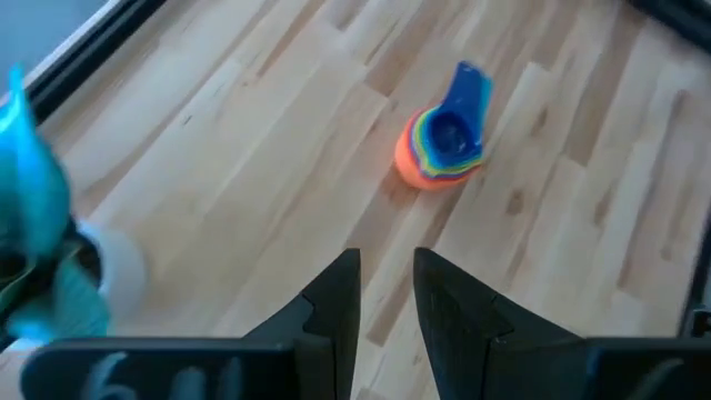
The straight-line distance between the gripper tips and the white plant pot at pixel column 124, row 272 is 0.280 m.
In the tool frame, the up-or-down offset from the tool line to the potted plant is 0.035 m down.
From where the picture was taken, the potted plant is about 0.176 m away.
The potted plant is positioned to the gripper's left.
